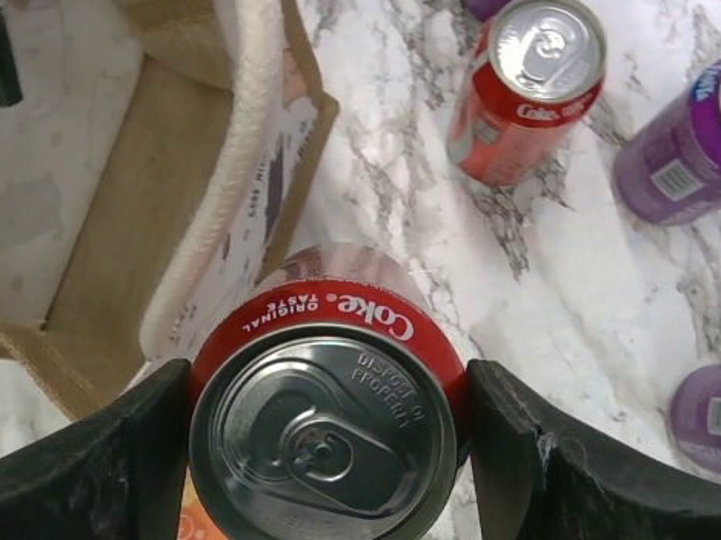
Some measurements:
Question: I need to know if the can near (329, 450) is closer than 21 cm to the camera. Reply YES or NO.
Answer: YES

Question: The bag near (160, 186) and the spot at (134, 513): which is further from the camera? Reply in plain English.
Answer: As for the bag near (160, 186) and the spot at (134, 513), the farther away is the bag near (160, 186).

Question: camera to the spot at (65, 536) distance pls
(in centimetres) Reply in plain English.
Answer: From the lens, the spot at (65, 536) is about 7.3 cm away.

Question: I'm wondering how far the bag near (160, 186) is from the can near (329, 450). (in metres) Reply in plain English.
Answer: The estimated distance from the bag near (160, 186) to the can near (329, 450) is 0.312 m.

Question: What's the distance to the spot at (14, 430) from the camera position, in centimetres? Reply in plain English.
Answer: In this image, the depth of the spot at (14, 430) is roughly 36.9 cm.

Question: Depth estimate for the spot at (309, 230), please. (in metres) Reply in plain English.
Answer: Relative to the camera, the spot at (309, 230) sits at a depth of 0.385 m.

